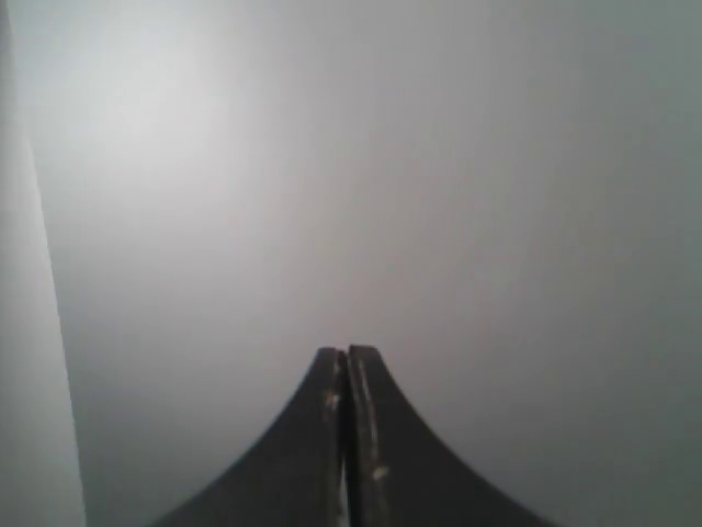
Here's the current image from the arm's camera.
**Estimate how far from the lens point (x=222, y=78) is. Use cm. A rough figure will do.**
84 centimetres.

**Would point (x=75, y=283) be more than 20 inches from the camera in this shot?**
Yes.

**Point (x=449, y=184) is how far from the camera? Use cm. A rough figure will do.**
81 centimetres.

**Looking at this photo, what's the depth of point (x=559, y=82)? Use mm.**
764 millimetres.

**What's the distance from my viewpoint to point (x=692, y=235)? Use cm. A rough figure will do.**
77 centimetres.

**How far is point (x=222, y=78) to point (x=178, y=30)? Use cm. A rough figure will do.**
10 centimetres.

